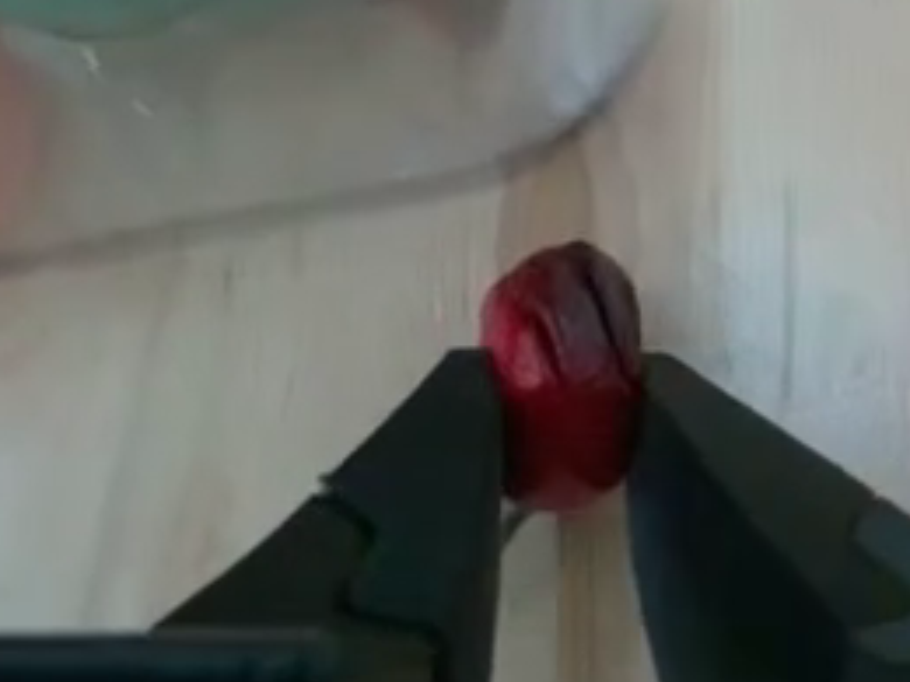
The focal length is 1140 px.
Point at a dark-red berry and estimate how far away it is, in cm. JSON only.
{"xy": [561, 358], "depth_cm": 10.1}
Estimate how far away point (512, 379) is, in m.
0.102
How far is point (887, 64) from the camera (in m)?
0.119
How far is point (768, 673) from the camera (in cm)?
6.8
